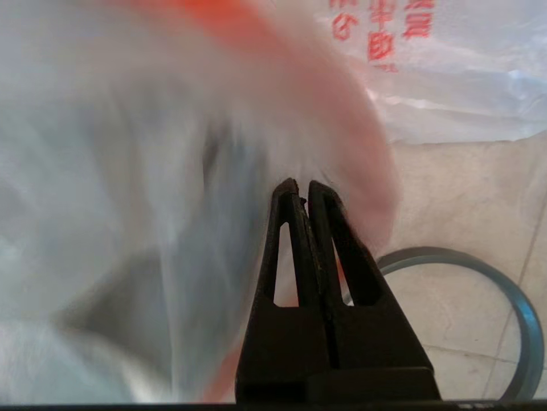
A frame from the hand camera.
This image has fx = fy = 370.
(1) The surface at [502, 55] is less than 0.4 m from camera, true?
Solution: yes
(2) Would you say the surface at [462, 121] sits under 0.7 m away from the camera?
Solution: yes
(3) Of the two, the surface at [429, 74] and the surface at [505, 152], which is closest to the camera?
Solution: surface at [429, 74]
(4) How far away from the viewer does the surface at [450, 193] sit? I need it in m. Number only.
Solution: 0.38
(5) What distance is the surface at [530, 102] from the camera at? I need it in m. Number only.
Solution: 0.27
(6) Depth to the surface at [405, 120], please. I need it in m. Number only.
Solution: 0.29
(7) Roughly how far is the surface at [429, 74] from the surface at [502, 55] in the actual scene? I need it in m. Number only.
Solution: 0.05
